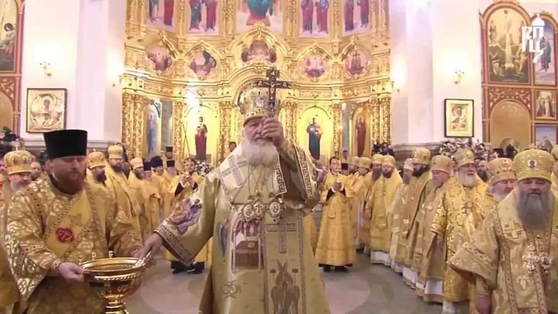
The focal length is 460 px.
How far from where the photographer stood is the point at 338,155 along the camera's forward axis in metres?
15.9

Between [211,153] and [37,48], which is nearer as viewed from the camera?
[37,48]

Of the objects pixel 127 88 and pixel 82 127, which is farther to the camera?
pixel 127 88

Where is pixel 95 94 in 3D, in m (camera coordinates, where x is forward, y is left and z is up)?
(11.57, 4.60, 1.56)

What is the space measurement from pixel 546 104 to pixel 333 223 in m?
10.3

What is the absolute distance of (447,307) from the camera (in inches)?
222

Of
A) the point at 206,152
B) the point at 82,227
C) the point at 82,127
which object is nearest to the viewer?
the point at 82,227

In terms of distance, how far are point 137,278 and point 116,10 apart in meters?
11.6

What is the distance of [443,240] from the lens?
5.73 metres

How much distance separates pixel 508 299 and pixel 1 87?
14.3 m

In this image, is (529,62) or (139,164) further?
(529,62)

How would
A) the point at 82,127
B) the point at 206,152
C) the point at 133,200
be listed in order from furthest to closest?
the point at 206,152, the point at 82,127, the point at 133,200

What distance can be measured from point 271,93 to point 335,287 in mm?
4982

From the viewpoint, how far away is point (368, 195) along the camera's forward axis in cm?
975

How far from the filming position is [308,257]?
10.0 feet

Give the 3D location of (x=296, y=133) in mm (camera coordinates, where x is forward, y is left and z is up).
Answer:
(16297, -624, 835)

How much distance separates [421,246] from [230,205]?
4.33 meters

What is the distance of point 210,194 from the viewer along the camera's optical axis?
3156mm

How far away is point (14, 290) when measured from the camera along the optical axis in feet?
9.95

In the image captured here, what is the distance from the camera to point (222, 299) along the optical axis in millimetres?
2947

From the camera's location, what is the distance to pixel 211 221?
10.3ft

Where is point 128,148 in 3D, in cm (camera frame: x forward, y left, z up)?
(1363, 442, 25)

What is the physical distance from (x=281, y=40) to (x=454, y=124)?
7.46m
